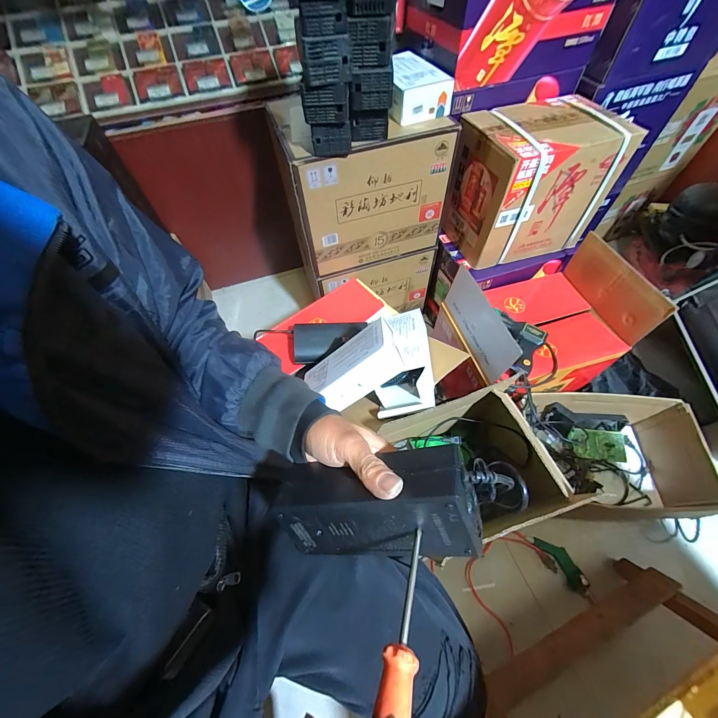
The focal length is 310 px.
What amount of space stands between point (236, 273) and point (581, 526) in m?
1.415

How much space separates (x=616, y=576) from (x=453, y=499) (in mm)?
864

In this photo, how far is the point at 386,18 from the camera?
494 mm

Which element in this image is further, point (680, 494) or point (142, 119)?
point (142, 119)

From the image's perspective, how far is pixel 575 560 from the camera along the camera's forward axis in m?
0.769

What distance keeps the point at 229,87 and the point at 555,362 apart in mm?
1100

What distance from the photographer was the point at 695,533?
0.732 metres

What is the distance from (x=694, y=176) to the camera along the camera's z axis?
113.8 centimetres

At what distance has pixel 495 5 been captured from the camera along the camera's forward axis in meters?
0.571

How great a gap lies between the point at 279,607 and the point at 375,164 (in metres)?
0.804

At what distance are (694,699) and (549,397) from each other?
616mm

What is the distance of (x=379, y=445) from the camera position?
29.8 cm

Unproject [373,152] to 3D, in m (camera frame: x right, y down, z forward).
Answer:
(0.031, -0.439, 0.650)

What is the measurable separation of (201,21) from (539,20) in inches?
32.81

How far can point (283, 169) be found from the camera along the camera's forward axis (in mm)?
912

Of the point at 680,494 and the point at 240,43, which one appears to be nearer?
the point at 680,494

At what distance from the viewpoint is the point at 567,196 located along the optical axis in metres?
0.716

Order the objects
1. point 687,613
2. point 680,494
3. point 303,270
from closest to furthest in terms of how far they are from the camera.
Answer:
point 687,613, point 680,494, point 303,270

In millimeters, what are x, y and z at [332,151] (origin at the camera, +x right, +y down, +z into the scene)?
(-54, -418, 615)

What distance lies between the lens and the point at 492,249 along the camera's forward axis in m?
0.810

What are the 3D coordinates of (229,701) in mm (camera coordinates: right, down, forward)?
(-148, 389, 347)

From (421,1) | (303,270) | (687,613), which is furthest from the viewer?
(303,270)

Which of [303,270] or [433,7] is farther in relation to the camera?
[303,270]
